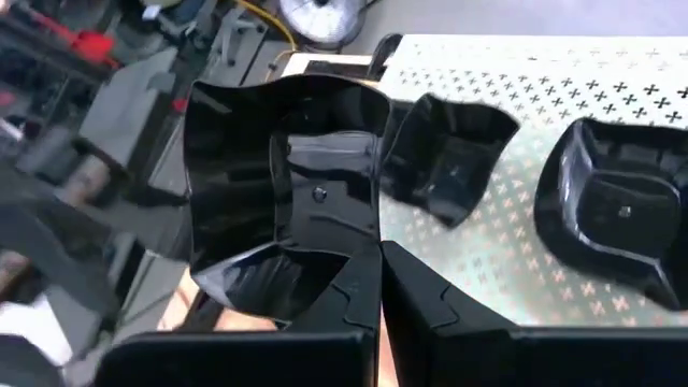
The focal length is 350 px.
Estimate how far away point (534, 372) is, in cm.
3.6
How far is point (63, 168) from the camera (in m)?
0.20
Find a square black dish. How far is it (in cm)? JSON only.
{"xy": [285, 173], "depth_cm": 13.8}
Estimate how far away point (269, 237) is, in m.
0.14
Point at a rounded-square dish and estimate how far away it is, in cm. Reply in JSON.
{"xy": [618, 210], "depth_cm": 19.6}
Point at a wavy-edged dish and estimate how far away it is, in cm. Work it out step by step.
Pixel: (446, 156)
Edge pixels: (418, 206), (471, 103)
Span in the image = √((471 − 418)² + (206 − 103)²) = 116 px
Actual span ≈ 8.5 cm
Distance = focal length × actual span / span in the image = 350 × 8.5 / 116 = 25.6 cm
